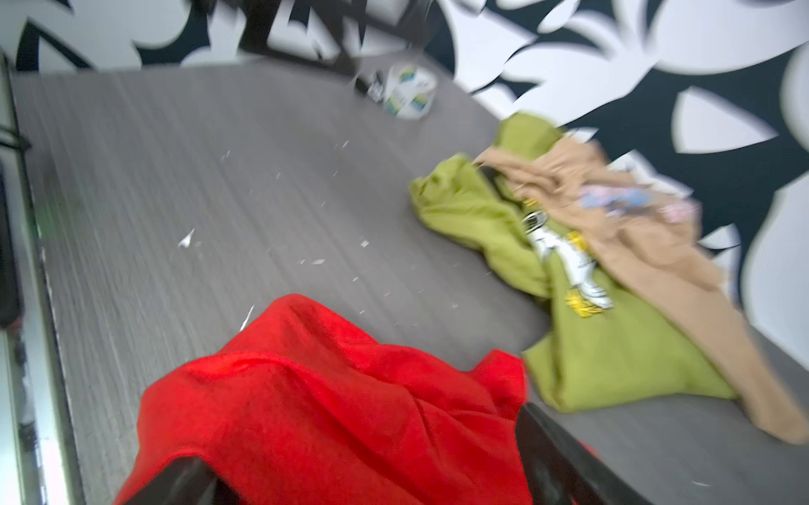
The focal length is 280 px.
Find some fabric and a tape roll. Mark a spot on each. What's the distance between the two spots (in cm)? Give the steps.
Fabric: pixel (619, 356), depth: about 26.3 cm
Tape roll: pixel (403, 106), depth: about 49.3 cm
Offset across the image: about 38.2 cm
Depth offset = 49.3 - 26.3 = 23.0 cm
Distance = sqrt(offset across the image^2 + depth offset^2) = sqrt(38.2^2 + 23.0^2) = 44.6 cm
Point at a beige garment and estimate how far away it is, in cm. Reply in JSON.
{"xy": [647, 251], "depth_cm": 37.2}
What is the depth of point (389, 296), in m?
0.300
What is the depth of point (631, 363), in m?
0.263
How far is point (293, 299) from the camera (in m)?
0.242
